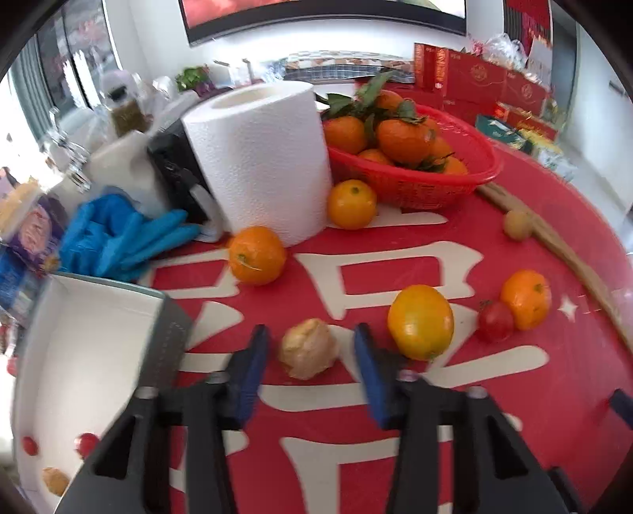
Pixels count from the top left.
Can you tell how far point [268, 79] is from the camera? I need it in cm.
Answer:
110.1cm
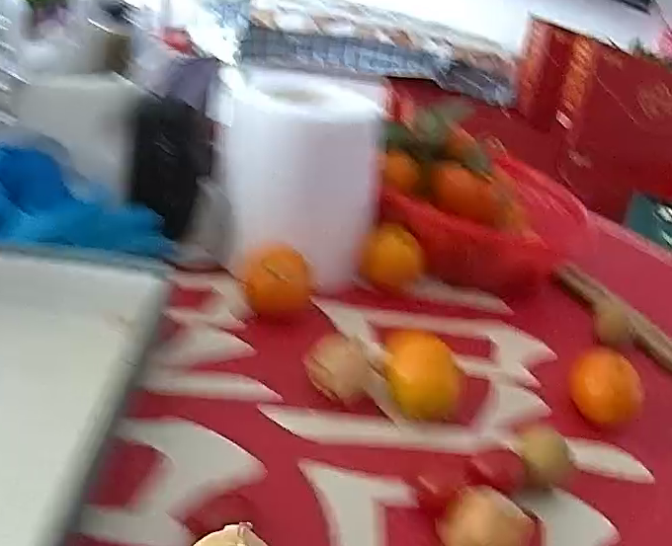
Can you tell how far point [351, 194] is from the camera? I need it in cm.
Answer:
31.6cm
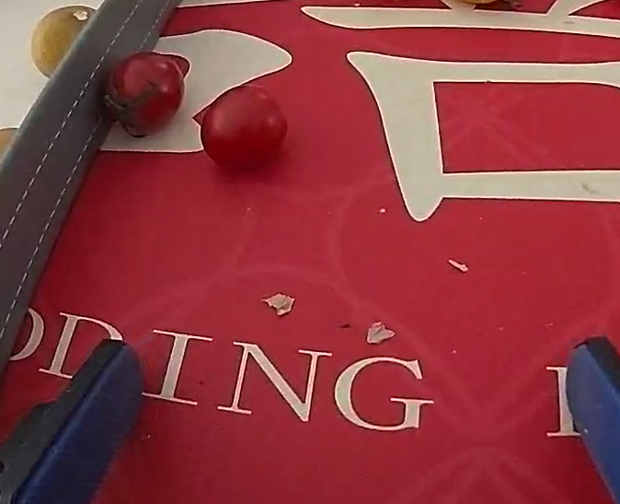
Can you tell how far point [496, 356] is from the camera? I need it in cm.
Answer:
12.0cm
